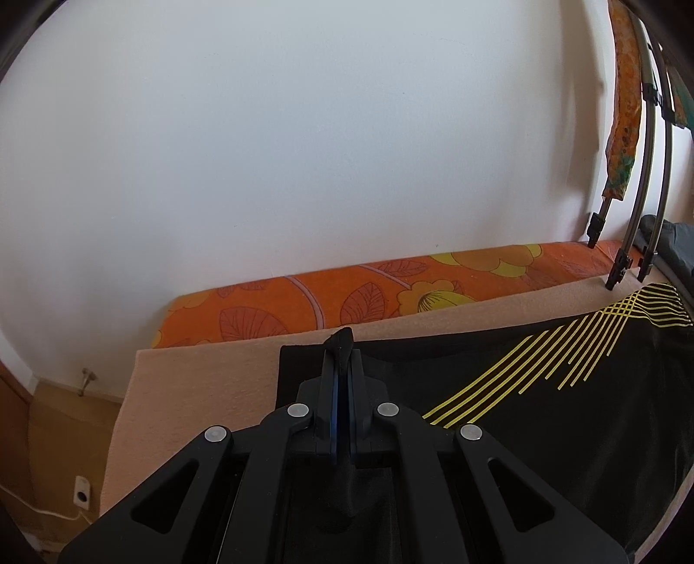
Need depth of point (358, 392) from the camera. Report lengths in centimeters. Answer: Somewhere near 8.7 centimeters.
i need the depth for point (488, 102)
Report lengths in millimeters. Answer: It's about 171 millimeters away.
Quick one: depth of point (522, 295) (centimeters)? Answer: 21.3 centimeters from the camera.
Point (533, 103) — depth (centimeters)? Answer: It's about 16.4 centimeters away.
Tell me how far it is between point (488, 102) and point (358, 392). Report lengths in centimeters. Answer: About 25.7 centimeters.
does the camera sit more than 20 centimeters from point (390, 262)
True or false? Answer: True.
